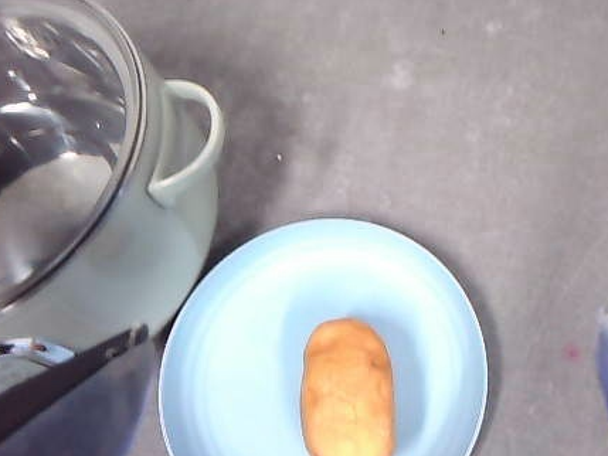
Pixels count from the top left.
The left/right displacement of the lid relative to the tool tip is 26 cm to the left.
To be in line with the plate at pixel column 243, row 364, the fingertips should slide 9 cm to the left.
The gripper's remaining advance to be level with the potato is 17 cm.
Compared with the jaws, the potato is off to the left.
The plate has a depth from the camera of 41 cm.
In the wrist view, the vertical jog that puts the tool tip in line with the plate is 17 cm down.
